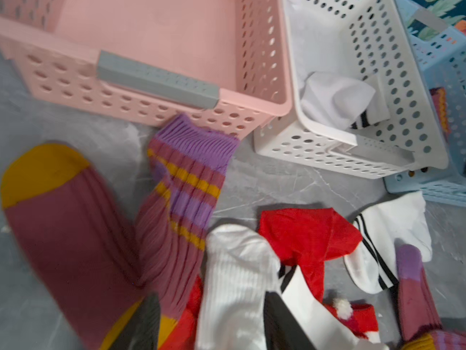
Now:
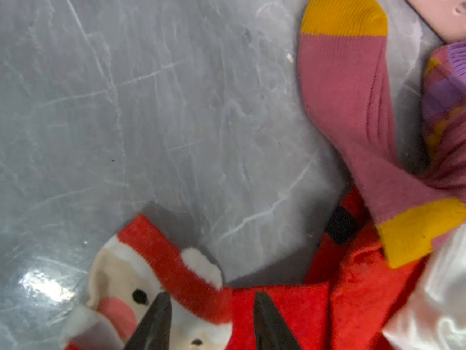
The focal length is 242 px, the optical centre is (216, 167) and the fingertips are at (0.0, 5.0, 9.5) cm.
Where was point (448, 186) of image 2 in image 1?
[142, 284]
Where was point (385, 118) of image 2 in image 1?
[117, 227]
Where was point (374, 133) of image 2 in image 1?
[113, 246]
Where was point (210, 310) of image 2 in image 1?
out of view
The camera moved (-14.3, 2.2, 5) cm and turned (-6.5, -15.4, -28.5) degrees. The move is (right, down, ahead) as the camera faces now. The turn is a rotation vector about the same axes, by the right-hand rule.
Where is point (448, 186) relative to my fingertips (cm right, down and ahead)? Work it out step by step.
Match in image 1: (142, 284)
Lens distortion: small
With the camera's turn undone = (142, 284) rotated by (6.5, 15.4, 28.5) degrees = (173, 217)
Disparity in x = 173 - 448 = -275 px
Pixels from centre = 173 - 216 = -43 px
Depth = (focal length × move right - pixels from centre × move ahead) / disparity = (242 × (-14.3) - (-43) × 5) / (-275) = (-3460.6 - (-215)) / (-275) = -3245.6 / (-275) = 11.8 cm
Right of the camera = (x - centre x) × depth / focal length = (448 - 216) × 11.8 / 242 = 11.3 cm
Down from the camera = (y - centre y) × depth / focal length = (186 - 167) × 11.8 / 242 = 0.9 cm
From the fingertips = (right, down, depth) - fingertips = (11.3, 0.9, 11.8) - (0.0, 5.0, 9.5) = (11.3, -4.1, 2.3) cm
Between the fingers? no
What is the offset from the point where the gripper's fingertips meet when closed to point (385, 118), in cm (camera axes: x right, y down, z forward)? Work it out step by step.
Match in image 1: (117, 227)
Lens distortion: small
With the camera's turn undone = (117, 227) rotated by (6.5, 15.4, 28.5) degrees = (177, 162)
Disparity in x = 177 - 385 = -208 px
Pixels from centre = 177 - 216 = -39 px
Depth = (focal length × move right - pixels from centre × move ahead) / disparity = (242 × (-14.3) - (-39) × 5) / (-208) = (-3460.6 - (-195)) / (-208) = -3265.6 / (-208) = 15.7 cm
Right of the camera ≈ 11.1 cm
Down from the camera ≈ -3.0 cm
From the fingertips = (right, down, depth) - fingertips = (11.1, -3.0, 15.7) - (0.0, 5.0, 9.5) = (11.1, -8.0, 6.2) cm
Between the fingers? no
